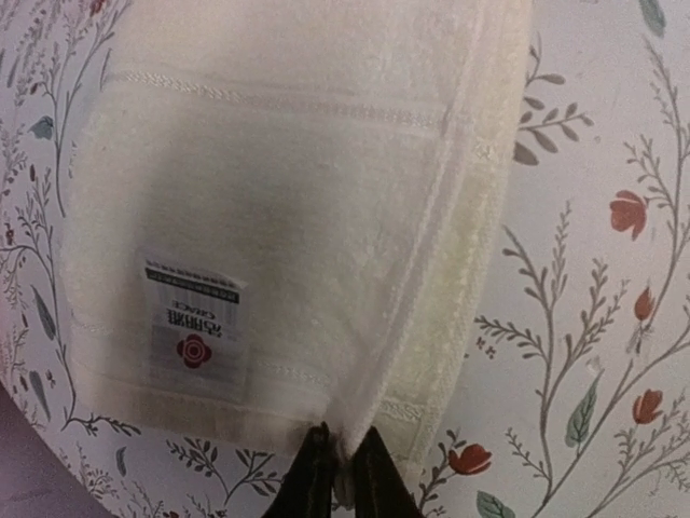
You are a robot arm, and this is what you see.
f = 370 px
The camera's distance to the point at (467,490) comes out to 93 mm.
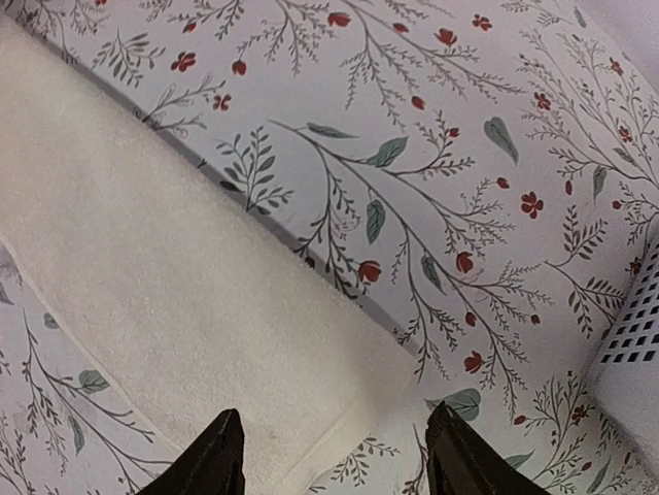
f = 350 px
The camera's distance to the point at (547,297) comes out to 182 mm.
